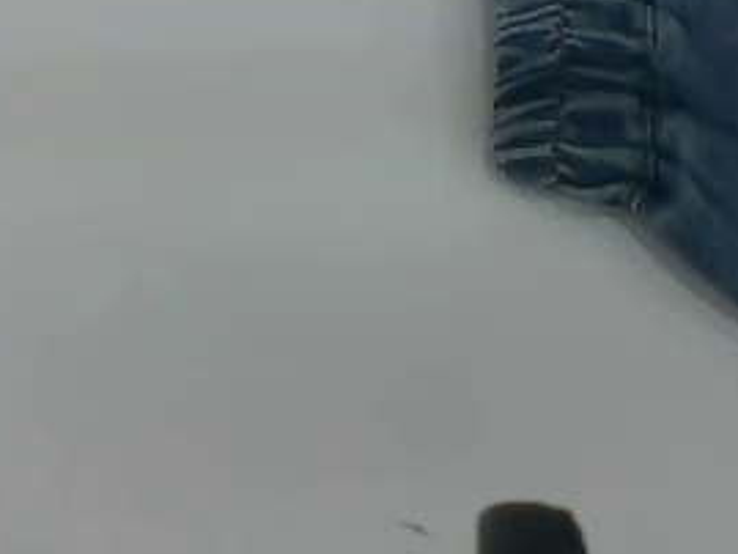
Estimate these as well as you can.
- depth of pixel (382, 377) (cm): 42.0
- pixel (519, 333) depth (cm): 42.4
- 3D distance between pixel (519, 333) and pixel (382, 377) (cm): 3.7
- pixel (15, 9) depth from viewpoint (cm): 46.4
